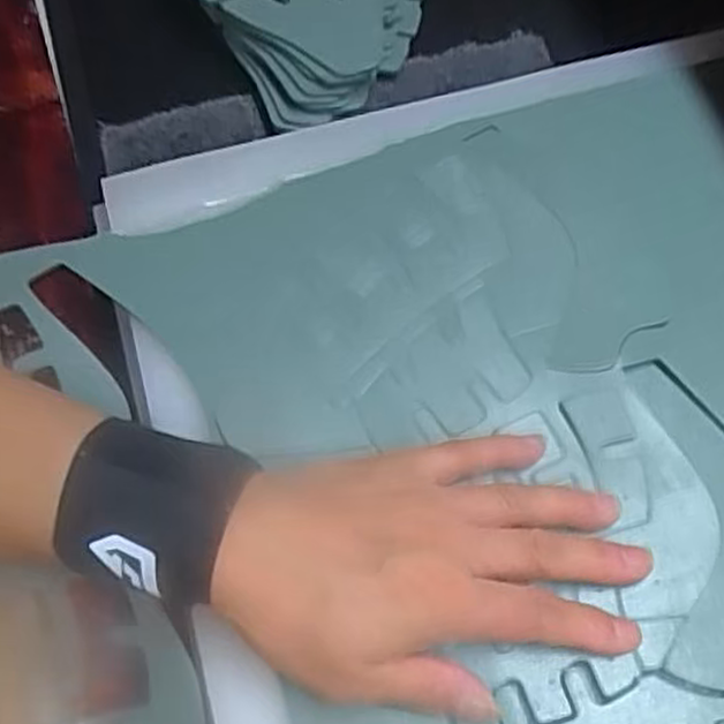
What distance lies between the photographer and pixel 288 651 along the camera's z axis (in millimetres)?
263

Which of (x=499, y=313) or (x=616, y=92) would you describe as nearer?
(x=499, y=313)

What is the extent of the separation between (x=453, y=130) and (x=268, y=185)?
87mm

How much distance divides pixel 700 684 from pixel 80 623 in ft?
0.757

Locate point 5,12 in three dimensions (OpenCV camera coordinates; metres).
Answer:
(-0.198, -0.192, 0.481)

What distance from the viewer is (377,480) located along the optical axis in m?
0.295

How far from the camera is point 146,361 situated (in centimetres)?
34.4

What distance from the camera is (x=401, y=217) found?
0.369 meters

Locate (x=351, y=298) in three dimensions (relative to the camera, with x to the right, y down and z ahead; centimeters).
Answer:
(-0.5, -2.6, 35.8)

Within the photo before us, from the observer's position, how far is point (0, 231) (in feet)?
1.400

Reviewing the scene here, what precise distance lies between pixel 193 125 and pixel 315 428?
0.197m

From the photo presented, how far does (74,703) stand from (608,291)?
274 mm

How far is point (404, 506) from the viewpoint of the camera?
0.289 metres

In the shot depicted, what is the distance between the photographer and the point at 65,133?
1.453ft

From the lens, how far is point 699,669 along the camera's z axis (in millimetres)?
288

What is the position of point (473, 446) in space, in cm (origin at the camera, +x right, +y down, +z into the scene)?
(4.2, 3.3, 31.7)

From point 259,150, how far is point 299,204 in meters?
0.034

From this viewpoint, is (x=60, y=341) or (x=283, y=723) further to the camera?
(x=60, y=341)

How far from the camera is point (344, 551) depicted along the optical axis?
269 mm

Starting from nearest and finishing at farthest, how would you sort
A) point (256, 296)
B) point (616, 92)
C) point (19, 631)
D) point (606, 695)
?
point (606, 695)
point (19, 631)
point (256, 296)
point (616, 92)

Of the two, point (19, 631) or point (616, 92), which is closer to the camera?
point (19, 631)

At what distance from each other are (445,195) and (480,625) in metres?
0.189

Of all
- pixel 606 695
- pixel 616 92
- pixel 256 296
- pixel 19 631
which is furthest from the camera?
pixel 616 92
